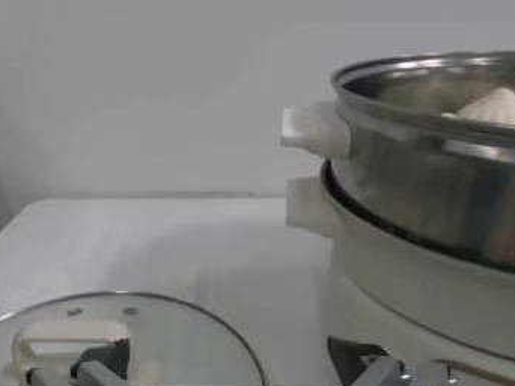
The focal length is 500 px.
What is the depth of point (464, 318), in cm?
27.9
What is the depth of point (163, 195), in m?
0.75
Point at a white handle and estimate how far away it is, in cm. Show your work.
Location: (315, 130)
Edges: (282, 129), (348, 129)
Apparent size = 348 - 282 = 66 px
True size ≈ 4.4 cm
Distance = focal length · true size / apparent size = 500 · 4.4 / 66 = 33.3 cm
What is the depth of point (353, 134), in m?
0.31
